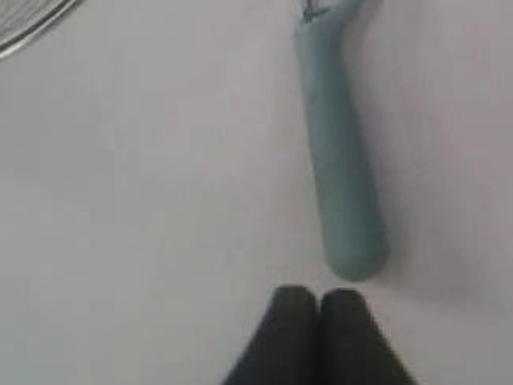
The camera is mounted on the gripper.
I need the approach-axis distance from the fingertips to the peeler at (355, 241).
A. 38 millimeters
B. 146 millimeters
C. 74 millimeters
B.

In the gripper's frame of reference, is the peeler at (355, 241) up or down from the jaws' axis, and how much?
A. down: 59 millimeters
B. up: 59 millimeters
A.

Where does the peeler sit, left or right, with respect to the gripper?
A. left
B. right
B.

